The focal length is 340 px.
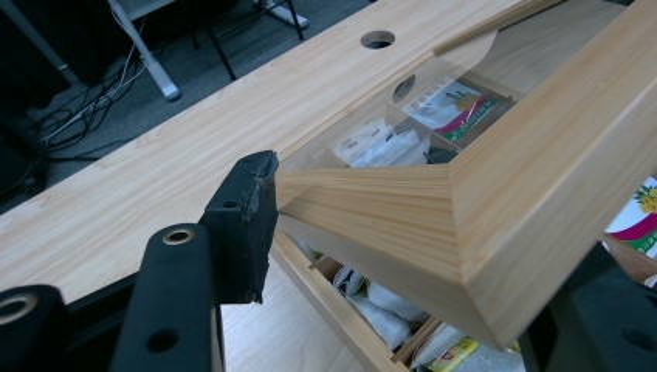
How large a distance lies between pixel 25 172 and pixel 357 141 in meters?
1.47

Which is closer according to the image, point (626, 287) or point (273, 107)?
point (626, 287)

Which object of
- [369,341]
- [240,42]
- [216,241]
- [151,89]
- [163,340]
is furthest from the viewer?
[240,42]

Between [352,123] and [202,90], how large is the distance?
1493 millimetres

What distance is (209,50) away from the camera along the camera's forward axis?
178.9cm

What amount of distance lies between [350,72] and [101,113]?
5.231ft

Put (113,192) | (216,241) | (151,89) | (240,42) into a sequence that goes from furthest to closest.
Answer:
(240,42), (151,89), (113,192), (216,241)

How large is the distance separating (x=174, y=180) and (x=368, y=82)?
258 millimetres

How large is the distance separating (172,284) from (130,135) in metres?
1.64

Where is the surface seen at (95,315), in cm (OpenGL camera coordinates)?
(-4.9, -2.7, -7.0)

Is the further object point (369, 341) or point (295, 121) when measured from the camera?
point (295, 121)

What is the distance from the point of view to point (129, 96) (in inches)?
64.43

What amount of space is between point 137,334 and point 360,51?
1.538 ft

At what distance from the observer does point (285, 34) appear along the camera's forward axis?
177.2cm

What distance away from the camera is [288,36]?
1.76 meters

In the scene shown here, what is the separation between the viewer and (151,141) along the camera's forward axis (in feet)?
1.35

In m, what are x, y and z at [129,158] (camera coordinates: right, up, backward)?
(-0.237, 0.032, -0.399)

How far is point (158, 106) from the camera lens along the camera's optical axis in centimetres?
155.5

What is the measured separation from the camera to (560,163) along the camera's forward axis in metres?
0.06

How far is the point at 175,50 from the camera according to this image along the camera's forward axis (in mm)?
1841

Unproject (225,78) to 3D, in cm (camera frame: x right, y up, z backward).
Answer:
(-48.9, 51.6, -161.2)

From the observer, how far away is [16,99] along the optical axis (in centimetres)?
158.4

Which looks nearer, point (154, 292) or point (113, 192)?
point (154, 292)
